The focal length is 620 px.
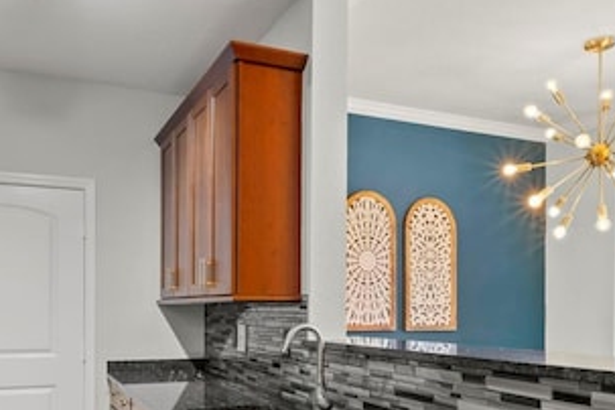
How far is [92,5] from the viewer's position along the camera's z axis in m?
2.97

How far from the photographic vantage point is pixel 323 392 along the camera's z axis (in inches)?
90.0

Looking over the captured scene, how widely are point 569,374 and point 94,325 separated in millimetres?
2984

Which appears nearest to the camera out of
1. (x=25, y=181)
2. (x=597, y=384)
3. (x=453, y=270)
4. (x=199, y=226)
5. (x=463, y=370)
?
(x=597, y=384)

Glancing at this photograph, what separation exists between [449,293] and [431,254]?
1.04ft

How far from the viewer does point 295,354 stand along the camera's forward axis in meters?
2.69

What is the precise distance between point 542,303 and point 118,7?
12.2 feet

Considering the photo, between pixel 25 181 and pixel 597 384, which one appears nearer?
pixel 597 384

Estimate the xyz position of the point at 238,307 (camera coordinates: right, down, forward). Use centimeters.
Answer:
(-39, 58, 343)

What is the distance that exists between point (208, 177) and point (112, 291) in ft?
4.20

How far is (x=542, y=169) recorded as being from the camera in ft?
16.7

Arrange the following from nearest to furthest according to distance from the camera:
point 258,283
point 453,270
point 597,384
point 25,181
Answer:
point 597,384 < point 258,283 < point 25,181 < point 453,270

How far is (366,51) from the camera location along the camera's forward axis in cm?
364

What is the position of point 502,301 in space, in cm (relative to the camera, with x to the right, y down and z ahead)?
(145, 74, 473)

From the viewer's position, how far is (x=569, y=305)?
4.94m

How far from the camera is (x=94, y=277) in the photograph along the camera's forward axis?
374 centimetres

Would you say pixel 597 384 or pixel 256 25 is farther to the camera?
pixel 256 25

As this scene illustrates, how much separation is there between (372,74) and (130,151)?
5.17ft

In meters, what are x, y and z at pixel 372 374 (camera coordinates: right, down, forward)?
(0.22, 0.60, 2.13)

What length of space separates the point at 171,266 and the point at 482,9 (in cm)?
211

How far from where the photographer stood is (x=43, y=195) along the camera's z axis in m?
3.69

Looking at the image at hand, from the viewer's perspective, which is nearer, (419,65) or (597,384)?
(597,384)

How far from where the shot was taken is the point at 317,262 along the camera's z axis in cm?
266
